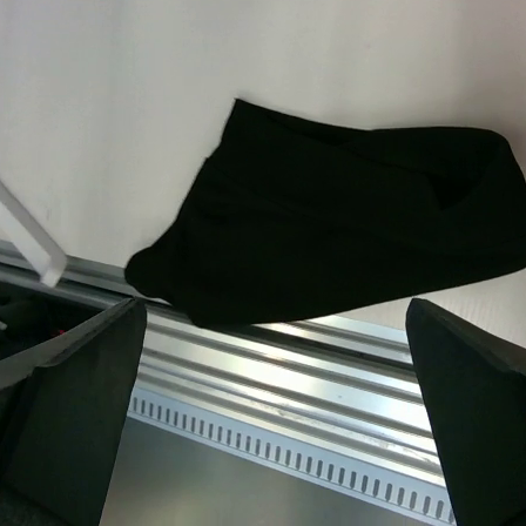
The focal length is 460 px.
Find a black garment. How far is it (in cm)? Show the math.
Pixel: (308, 218)
Edge pixels: (334, 127), (344, 310)
Apparent size = √((344 - 334)² + (310 - 127)²) = 183 px
Real size ≈ 15.8 cm
Depth = focal length · real size / apparent size = 460 · 15.8 / 183 = 39.7 cm
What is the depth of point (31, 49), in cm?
50.7
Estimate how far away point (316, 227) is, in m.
0.390
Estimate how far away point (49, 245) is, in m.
0.522
